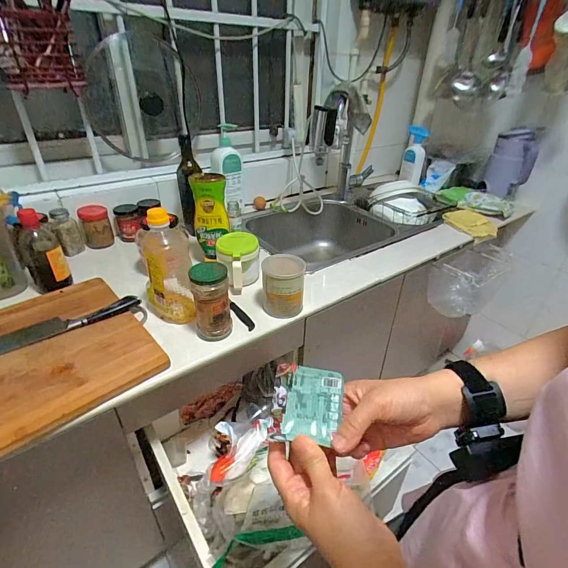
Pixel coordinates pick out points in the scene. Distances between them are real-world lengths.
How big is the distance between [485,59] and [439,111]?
0.709ft

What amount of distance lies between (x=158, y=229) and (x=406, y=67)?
1.277 m

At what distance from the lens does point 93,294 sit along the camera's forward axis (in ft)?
2.457

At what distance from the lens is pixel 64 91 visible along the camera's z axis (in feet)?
2.603

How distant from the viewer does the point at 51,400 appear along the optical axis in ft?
1.631

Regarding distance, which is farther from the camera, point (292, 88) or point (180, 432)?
point (292, 88)

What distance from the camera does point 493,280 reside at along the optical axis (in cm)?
102.3

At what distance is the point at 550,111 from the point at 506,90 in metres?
0.189

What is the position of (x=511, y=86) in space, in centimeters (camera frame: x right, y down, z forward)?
(67.3, -58.2, 101.1)

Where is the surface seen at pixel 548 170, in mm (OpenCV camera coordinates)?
(917, -394, 1189)

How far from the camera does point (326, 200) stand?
1290 millimetres

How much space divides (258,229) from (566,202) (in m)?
1.105

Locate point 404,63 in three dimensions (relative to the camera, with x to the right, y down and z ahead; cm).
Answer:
(46.8, -85.5, 132.9)

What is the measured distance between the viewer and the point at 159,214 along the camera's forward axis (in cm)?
57.9

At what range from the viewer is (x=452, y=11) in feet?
3.873

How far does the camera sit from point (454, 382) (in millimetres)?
337

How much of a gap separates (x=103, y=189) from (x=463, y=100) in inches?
45.19

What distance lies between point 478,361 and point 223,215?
0.600 meters

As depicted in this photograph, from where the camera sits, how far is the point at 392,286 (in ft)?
3.479

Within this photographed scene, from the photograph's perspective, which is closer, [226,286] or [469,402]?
[469,402]

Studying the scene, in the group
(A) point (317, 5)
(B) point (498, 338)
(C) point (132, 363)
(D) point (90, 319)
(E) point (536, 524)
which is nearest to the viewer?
(E) point (536, 524)

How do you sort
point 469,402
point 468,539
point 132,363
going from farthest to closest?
1. point 132,363
2. point 469,402
3. point 468,539
